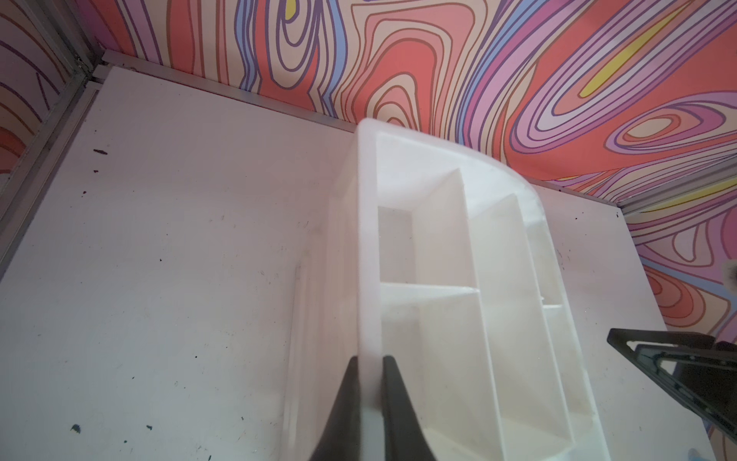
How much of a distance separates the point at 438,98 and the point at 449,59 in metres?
0.064

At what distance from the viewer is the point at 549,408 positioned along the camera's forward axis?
15.2 centimetres

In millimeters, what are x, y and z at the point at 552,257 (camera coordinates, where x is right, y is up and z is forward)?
(131, -21, 185)

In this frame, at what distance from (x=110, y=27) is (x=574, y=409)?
2.050ft

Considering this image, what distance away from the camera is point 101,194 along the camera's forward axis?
0.293 m

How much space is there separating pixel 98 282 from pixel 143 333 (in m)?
0.068

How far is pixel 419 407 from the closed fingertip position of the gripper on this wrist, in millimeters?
99

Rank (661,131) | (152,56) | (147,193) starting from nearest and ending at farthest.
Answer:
(147,193)
(152,56)
(661,131)

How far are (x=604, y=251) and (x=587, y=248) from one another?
0.062 m

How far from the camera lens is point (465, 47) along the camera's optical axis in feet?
1.229

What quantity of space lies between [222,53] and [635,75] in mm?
640

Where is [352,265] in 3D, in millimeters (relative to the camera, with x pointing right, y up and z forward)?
(-7, -14, 100)

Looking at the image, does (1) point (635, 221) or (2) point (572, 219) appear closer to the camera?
(2) point (572, 219)

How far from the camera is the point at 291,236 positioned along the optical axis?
35.5 cm

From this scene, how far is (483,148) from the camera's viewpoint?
55.1cm

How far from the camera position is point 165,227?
0.305 m

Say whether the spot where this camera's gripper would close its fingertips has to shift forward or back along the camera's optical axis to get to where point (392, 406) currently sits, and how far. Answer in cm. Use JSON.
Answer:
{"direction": "back", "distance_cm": 2.5}

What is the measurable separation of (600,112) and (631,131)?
10.3cm

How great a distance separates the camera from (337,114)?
0.472 metres

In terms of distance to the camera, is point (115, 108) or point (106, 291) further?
point (115, 108)

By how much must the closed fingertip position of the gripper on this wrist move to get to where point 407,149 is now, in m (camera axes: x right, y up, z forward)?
(0.021, 0.092, 0.052)

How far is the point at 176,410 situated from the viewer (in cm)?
25.4

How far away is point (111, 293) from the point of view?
0.876 ft

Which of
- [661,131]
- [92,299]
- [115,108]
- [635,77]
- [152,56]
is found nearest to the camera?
[92,299]

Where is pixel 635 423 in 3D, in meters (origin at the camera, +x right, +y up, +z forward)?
(0.474, -0.331, 0.459)

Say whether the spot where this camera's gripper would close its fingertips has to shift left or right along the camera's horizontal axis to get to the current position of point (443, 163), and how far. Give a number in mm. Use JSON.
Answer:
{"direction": "right", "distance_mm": 45}

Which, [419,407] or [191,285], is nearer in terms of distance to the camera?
[419,407]
